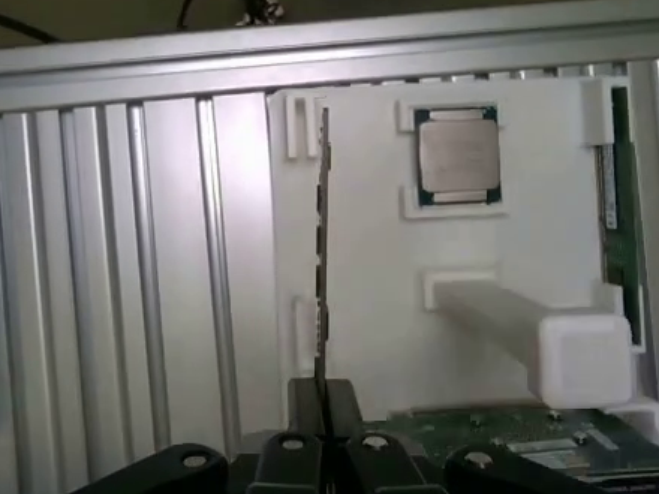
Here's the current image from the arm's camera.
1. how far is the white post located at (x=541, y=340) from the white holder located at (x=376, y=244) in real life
5.6 inches
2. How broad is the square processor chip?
1.7 inches
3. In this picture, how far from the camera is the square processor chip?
12.4 inches
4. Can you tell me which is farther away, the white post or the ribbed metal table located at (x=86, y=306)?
the ribbed metal table
